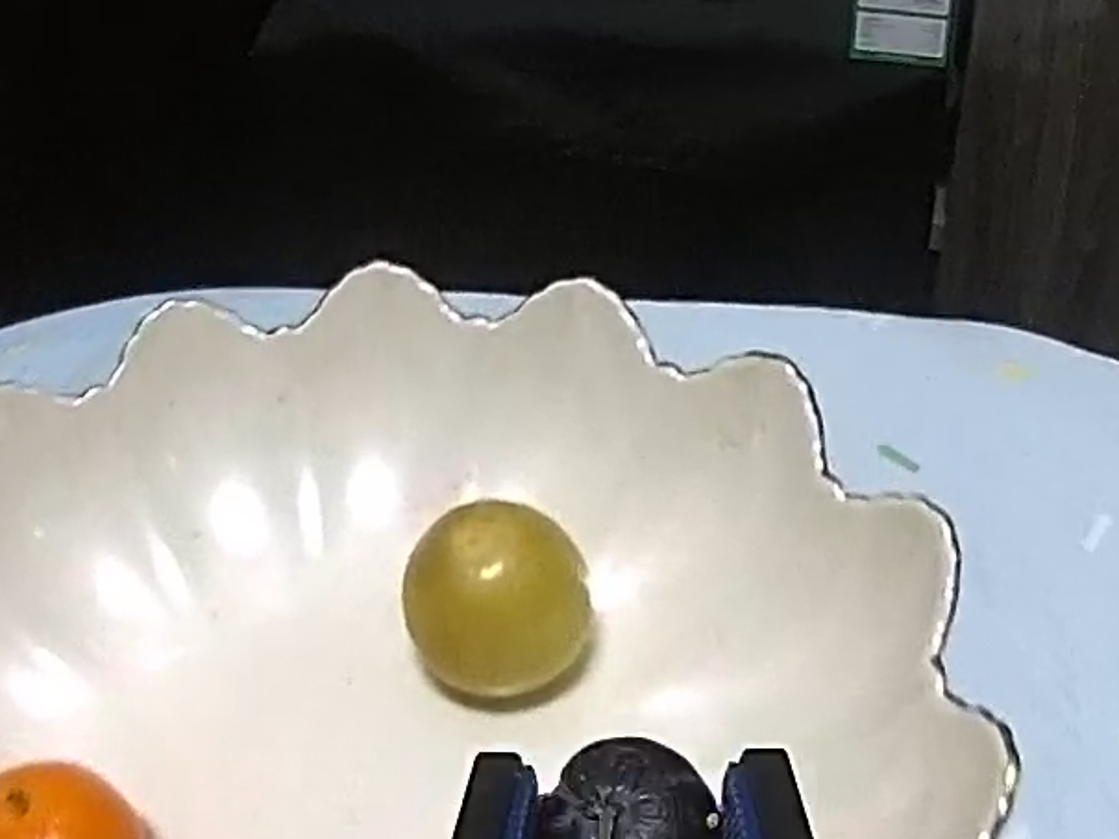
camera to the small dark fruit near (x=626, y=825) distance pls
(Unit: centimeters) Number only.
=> 11.8
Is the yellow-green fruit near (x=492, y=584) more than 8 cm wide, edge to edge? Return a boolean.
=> false
